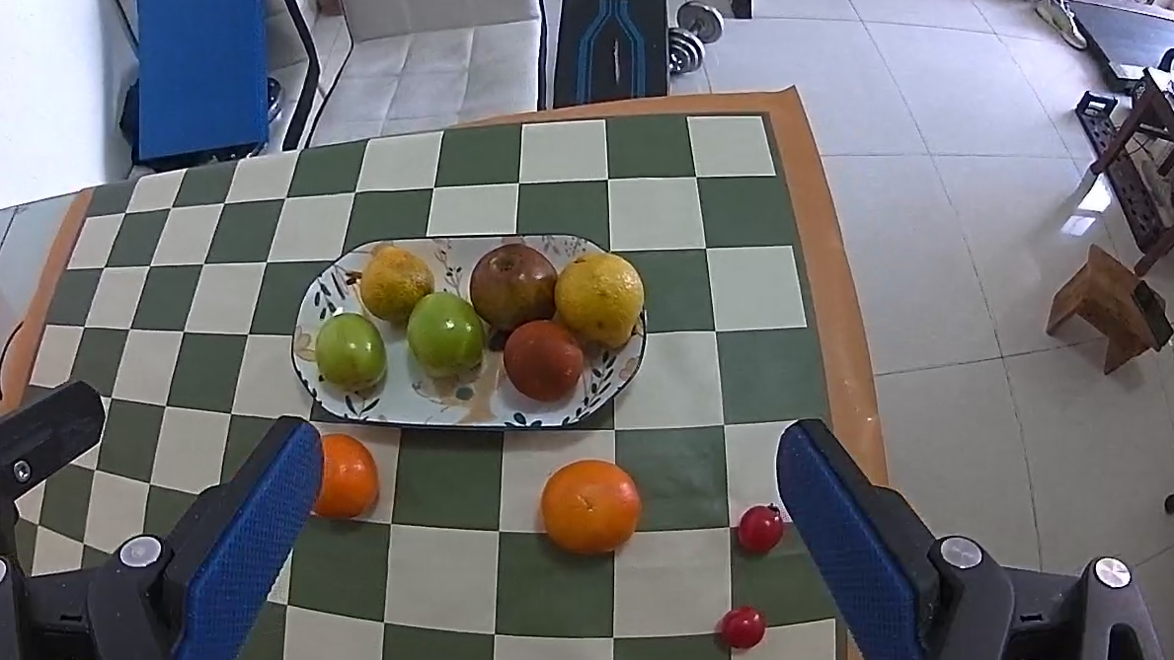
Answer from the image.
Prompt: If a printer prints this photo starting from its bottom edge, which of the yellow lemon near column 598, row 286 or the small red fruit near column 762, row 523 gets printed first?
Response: The small red fruit.

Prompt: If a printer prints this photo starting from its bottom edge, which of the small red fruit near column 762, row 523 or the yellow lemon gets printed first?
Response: The small red fruit.

